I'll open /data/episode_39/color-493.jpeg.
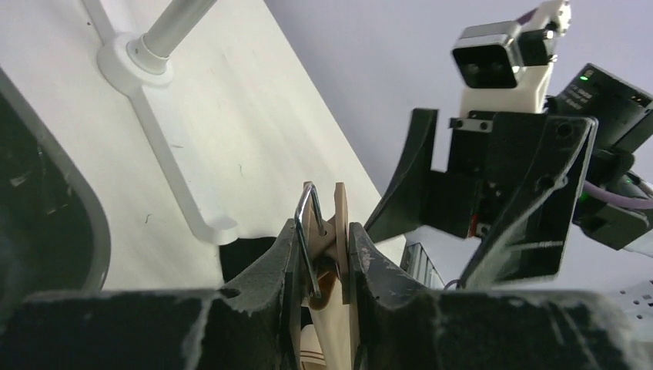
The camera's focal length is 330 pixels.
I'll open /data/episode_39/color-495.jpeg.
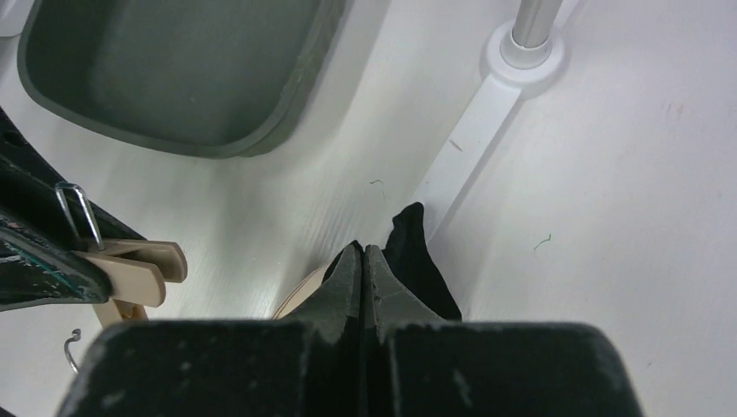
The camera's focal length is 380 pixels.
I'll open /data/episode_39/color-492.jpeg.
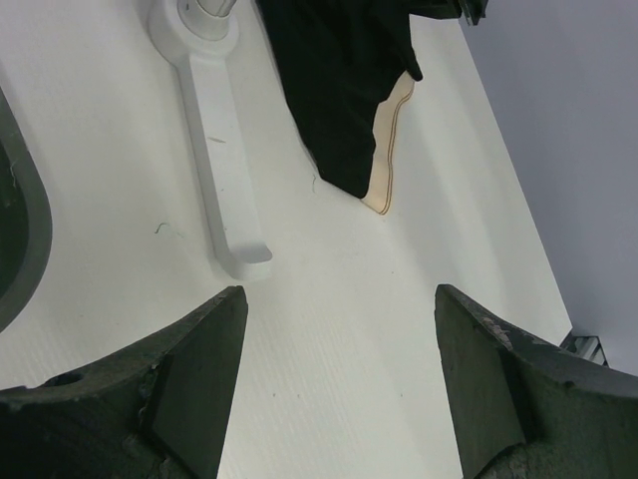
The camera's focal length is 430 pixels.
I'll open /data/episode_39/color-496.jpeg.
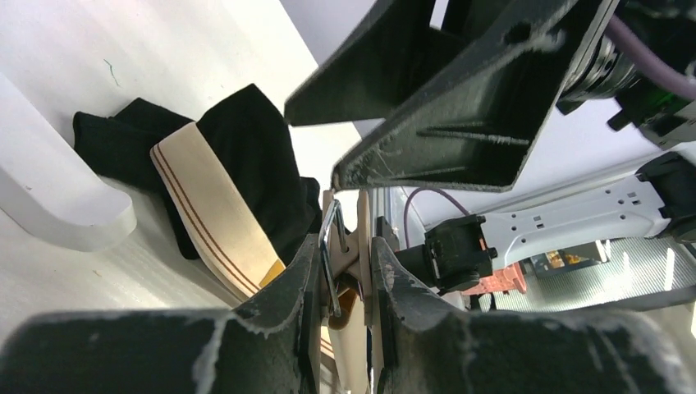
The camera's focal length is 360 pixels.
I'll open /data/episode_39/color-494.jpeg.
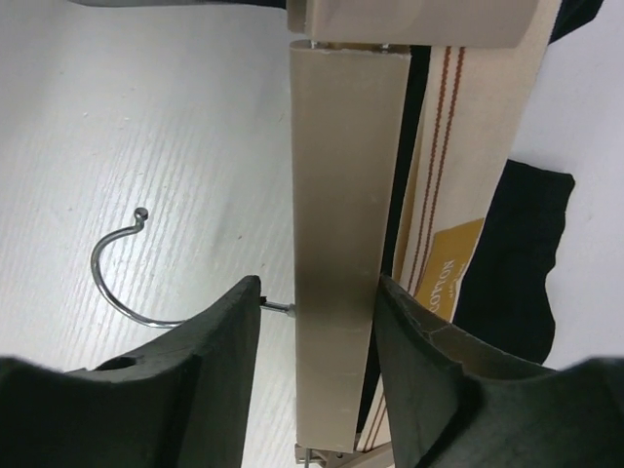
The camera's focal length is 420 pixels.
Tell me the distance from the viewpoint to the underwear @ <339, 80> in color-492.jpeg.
0.390 metres, roughly.
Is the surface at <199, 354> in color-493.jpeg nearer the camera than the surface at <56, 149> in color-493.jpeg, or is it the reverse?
The surface at <199, 354> in color-493.jpeg is closer to the camera.
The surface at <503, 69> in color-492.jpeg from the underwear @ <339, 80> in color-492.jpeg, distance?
Looks like 0.370 metres.
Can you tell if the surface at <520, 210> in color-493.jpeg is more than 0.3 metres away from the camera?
No
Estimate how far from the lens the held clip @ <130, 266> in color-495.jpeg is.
Around 0.153 metres.
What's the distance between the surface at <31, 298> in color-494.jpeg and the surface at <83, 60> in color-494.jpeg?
roughly 0.135 metres
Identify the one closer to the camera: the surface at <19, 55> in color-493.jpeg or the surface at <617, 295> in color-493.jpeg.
The surface at <19, 55> in color-493.jpeg is nearer the lens.
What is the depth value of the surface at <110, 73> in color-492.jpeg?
Around 0.283 metres.
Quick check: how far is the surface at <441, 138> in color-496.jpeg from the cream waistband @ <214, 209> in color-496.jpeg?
Roughly 0.132 metres.
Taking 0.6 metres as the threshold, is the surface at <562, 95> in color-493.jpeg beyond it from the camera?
No
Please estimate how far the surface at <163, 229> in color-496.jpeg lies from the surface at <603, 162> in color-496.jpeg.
~0.803 metres
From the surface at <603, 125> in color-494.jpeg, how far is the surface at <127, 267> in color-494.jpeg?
That's roughly 0.294 metres.
